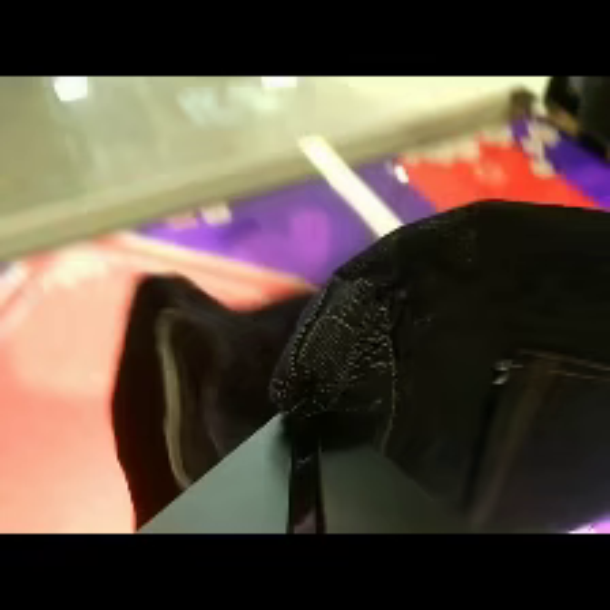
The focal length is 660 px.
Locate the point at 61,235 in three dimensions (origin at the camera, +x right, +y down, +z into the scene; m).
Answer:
(-0.265, -0.096, 0.773)

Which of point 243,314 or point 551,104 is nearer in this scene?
point 243,314

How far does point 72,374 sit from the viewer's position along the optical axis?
65.4cm

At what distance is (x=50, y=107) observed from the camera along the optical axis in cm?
97.8

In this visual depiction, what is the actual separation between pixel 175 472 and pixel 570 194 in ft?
2.073

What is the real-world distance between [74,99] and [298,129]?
348 mm

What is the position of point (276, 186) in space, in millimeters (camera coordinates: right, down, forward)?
(-12, -171, 861)

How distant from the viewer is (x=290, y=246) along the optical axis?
30.99 inches

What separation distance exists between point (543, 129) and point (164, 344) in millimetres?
661

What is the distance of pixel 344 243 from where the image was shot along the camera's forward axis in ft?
2.595

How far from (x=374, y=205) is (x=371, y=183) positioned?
0.046m

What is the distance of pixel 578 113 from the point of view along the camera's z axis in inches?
37.89

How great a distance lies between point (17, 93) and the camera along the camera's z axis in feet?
3.274

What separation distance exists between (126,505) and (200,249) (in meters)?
0.327

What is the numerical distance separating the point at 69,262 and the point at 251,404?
289mm

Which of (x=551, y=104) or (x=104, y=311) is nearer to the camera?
(x=104, y=311)

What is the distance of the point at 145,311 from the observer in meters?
0.712

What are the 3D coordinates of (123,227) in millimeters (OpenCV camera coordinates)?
(-197, -109, 799)

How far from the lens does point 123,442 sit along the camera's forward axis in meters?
0.605

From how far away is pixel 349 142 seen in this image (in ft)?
2.975
